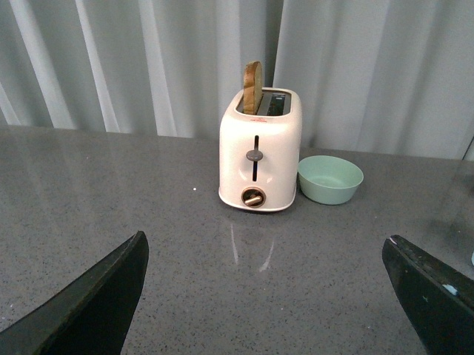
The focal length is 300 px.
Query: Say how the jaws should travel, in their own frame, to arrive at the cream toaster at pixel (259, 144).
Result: right 25 millimetres, down 98 millimetres, forward 320 millimetres
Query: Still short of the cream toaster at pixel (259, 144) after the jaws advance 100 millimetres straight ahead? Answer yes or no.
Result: yes
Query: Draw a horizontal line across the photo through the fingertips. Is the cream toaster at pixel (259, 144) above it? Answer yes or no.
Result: yes
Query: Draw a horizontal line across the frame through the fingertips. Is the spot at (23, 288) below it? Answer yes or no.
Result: yes
